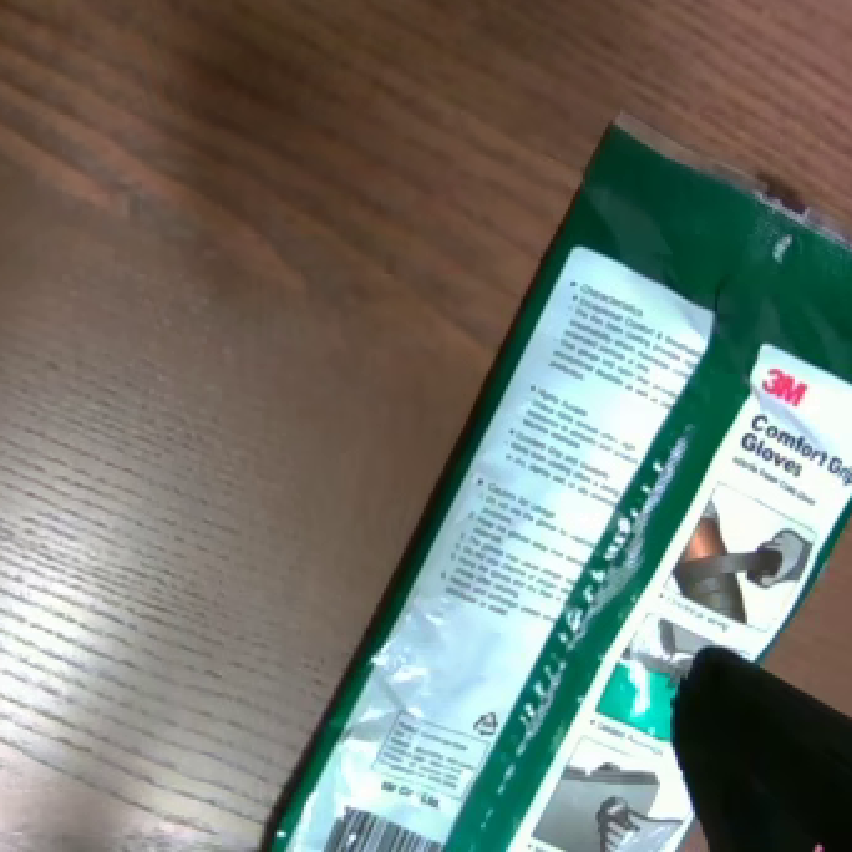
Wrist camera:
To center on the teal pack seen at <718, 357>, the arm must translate right.
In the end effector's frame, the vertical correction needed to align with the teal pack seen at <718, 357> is 3 cm down.
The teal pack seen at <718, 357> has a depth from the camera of 26 cm.
